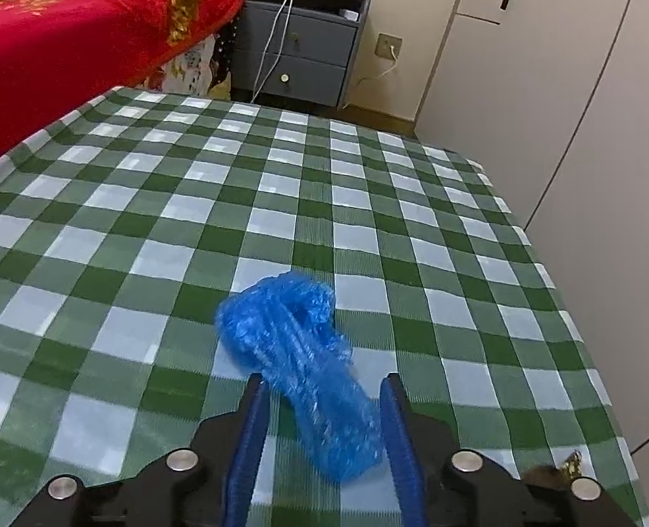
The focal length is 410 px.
Input: What's nearer the camera in this picture, the green-checked cloth at pixel (x=62, y=262) or the grey nightstand at pixel (x=303, y=45)?
Output: green-checked cloth
Input: The crumpled blue plastic bag at pixel (x=299, y=360) vs the surface at (x=333, y=51): is the first one nearer the camera?
Output: yep
Input: the depth at the surface at (x=337, y=185)? I need it in mm. Number only.
Output: 345
